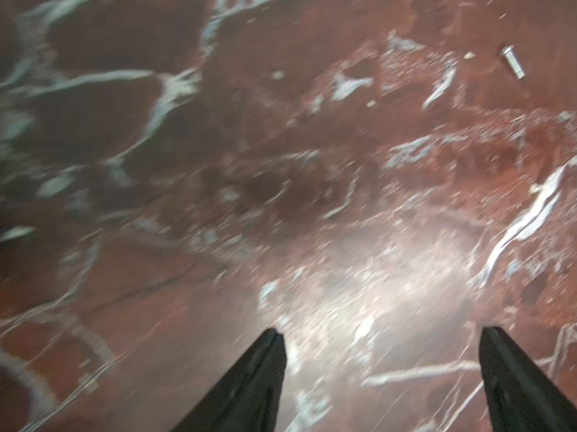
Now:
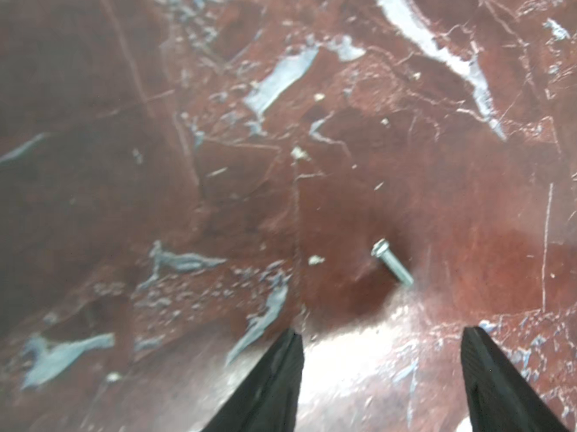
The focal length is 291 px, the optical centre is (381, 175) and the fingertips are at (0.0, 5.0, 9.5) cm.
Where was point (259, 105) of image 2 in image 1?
out of view
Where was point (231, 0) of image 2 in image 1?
out of view
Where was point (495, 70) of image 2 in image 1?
out of view
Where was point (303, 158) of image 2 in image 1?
out of view
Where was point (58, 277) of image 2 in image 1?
[348, 43]
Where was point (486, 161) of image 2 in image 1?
[564, 9]
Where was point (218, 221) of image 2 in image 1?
[420, 23]
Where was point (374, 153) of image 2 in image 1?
out of view
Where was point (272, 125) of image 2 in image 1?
out of view
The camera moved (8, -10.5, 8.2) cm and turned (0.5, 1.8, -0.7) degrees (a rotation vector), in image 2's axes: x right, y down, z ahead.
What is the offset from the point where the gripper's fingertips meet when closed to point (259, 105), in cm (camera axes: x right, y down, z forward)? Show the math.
Match in image 1: out of view, so can't triangulate
Depth ~ 10.9 cm
Right of the camera = (x - centre x) * depth / focal length = (259 - 381) * 10.9 / 291 = -4.6 cm
Down from the camera = (y - centre y) * depth / focal length = (105 - 175) * 10.9 / 291 = -2.6 cm
Offset = (right, down, depth) - fingertips = (-4.6, -2.6, 10.9) - (0.0, 5.0, 9.5) = (-4.6, -7.6, 1.4) cm
Between the fingers? no
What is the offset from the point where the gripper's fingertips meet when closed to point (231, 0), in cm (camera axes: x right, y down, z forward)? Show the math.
Match in image 1: out of view, so can't triangulate
Depth ~ 10.5 cm
Right of the camera ~ -5.4 cm
Down from the camera ~ -6.0 cm
Offset = (right, down, depth) - fingertips = (-5.4, -6.0, 10.5) - (0.0, 5.0, 9.5) = (-5.4, -11.0, 1.0) cm
Between the fingers? no
